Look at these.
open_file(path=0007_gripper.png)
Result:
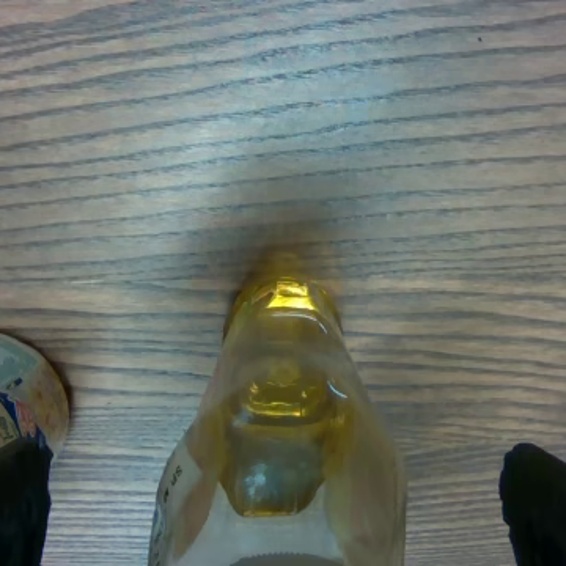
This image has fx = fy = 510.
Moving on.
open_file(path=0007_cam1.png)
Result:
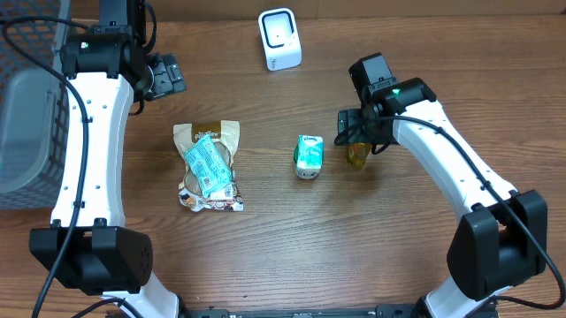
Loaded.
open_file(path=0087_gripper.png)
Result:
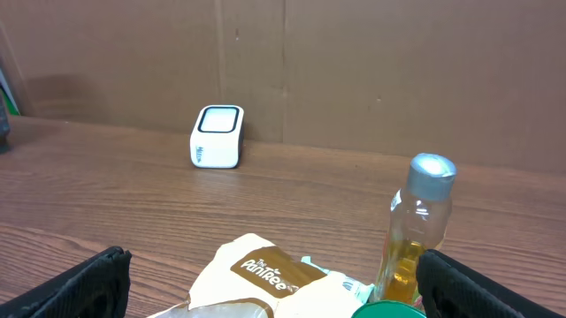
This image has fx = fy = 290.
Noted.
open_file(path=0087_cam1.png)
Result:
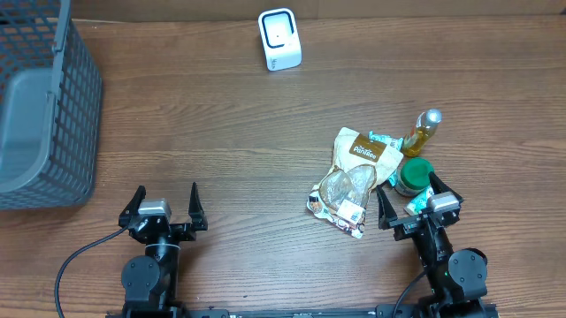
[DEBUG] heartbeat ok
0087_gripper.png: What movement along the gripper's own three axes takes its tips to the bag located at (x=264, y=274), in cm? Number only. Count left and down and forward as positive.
(1, 12, 11)
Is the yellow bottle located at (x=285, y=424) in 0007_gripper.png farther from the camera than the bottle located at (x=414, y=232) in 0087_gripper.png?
no
